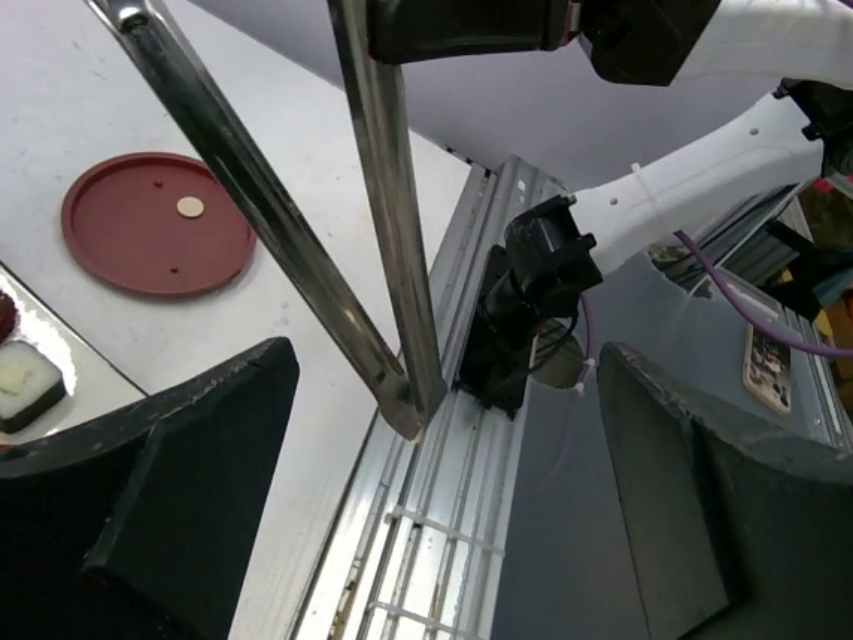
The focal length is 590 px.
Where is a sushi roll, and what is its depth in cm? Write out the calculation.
Location: (30, 379)
Edges: (32, 346), (32, 421)
Apparent size = 421 − 346 = 75 px
Actual size ≈ 4.5 cm
Distance = focal length × actual size ÷ apparent size = 590 × 4.5 ÷ 75 = 35.4 cm
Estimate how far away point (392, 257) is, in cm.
18.5
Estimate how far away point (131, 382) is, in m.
0.406
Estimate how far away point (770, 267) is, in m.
1.106
